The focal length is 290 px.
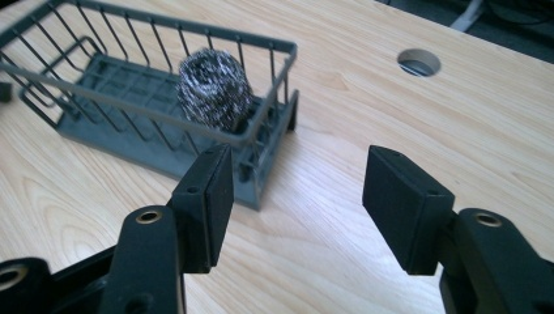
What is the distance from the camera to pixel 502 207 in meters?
0.240

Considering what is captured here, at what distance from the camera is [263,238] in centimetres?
23.3

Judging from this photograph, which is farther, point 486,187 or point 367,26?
point 367,26

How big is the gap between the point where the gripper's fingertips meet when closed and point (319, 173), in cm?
15.4

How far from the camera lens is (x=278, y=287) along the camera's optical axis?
214 mm

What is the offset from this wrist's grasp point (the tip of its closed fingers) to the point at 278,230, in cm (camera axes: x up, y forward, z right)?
(-5.5, 12.4, -0.7)

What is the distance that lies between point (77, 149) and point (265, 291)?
23.5cm

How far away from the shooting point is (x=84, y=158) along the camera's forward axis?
0.926ft

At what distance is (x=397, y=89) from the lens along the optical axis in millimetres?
313

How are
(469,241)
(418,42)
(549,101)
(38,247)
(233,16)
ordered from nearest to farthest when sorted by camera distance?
(469,241)
(38,247)
(549,101)
(418,42)
(233,16)

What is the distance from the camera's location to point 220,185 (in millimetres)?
87

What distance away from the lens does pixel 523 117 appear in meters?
0.286

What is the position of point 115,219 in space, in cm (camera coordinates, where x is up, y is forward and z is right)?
(-5.5, 24.7, -14.1)

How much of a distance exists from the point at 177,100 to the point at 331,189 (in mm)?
167

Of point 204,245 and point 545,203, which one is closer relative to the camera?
point 204,245

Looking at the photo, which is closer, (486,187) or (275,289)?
(275,289)

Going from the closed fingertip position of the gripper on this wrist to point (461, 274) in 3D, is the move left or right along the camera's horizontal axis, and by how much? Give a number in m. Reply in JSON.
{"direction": "right", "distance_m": 0.035}

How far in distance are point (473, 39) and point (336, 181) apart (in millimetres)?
270

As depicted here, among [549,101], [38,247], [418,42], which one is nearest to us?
[38,247]

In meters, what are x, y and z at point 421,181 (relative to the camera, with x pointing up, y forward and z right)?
(-0.007, 0.080, 0.041)

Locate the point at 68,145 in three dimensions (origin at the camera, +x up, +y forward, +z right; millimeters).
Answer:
(11, 291, -215)

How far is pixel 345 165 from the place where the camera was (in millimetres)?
266

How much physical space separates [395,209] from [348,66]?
0.283 m

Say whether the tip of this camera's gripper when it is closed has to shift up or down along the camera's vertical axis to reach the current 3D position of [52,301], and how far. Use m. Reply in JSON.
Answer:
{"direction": "down", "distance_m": 0.024}

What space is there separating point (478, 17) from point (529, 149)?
4.979 ft

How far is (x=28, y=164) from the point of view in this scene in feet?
0.928

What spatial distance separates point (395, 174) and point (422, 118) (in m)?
0.239
